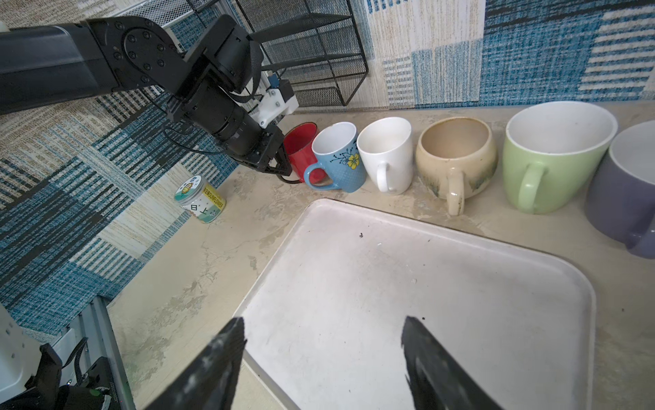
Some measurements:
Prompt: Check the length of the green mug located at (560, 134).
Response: 12.6 centimetres.

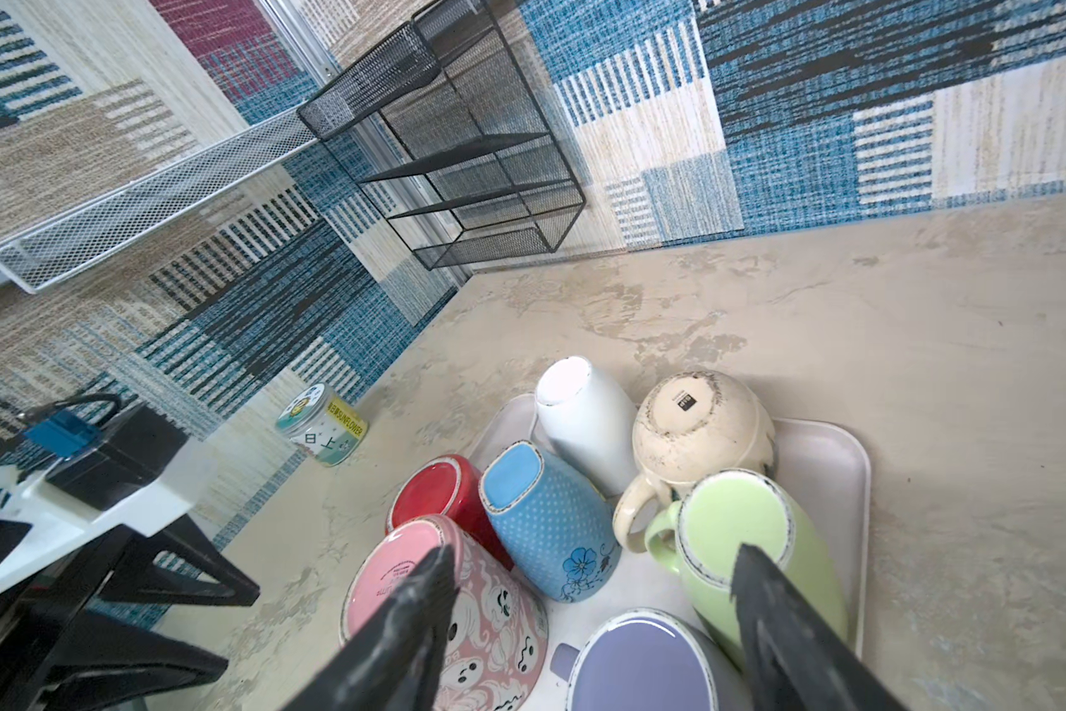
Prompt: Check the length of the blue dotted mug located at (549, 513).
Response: 12.0 centimetres.

